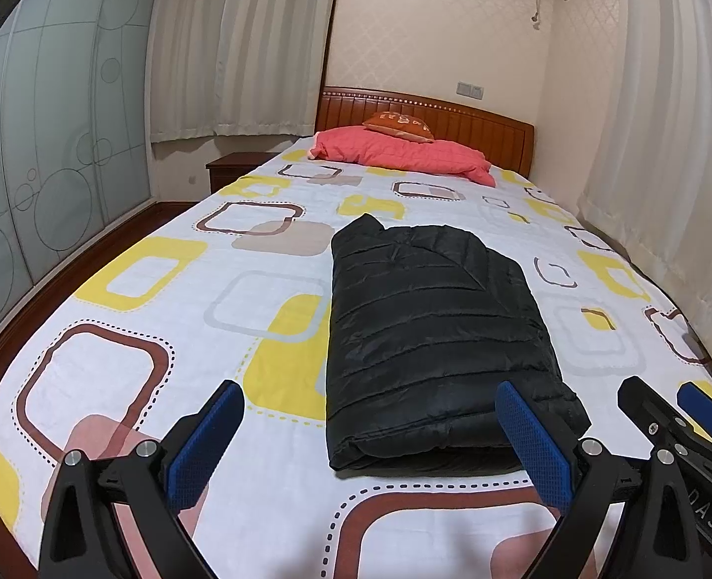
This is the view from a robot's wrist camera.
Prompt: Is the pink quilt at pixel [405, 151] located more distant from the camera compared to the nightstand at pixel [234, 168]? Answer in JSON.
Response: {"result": false}

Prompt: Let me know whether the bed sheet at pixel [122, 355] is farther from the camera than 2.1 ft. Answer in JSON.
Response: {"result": false}

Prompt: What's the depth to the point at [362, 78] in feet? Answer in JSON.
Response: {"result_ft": 5.1}

